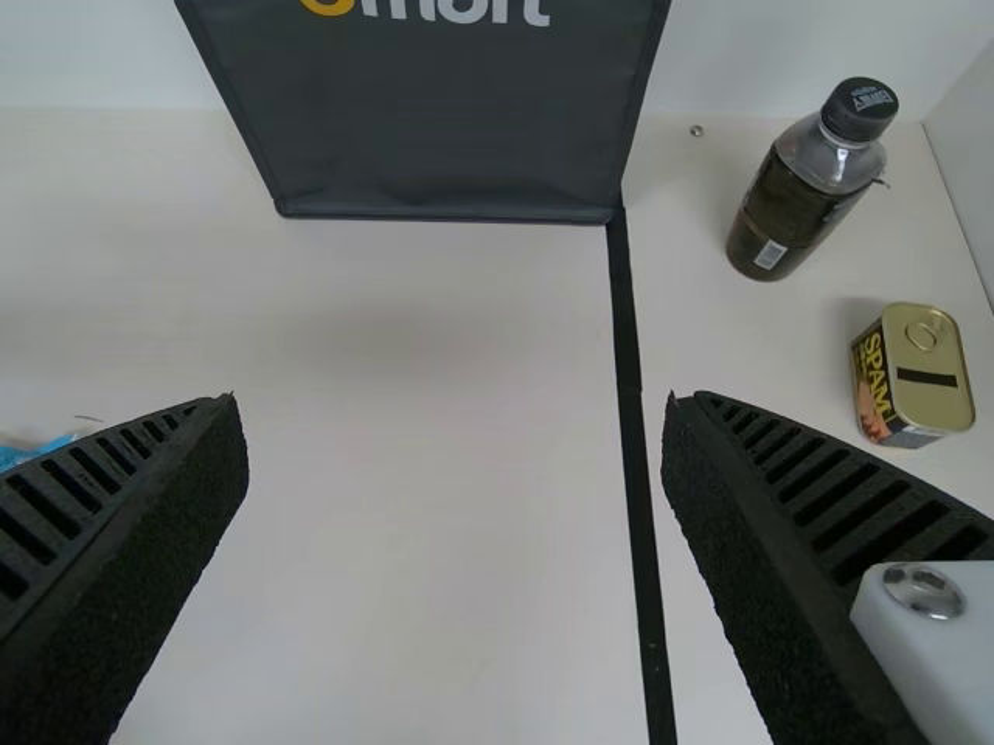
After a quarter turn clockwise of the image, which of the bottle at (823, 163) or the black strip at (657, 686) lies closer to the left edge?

The black strip

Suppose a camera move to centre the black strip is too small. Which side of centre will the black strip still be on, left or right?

Right

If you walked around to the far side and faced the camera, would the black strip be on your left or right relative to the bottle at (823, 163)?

Right

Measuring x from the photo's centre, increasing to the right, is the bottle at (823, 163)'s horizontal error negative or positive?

Positive

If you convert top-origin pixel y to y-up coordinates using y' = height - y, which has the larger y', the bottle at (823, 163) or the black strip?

The bottle

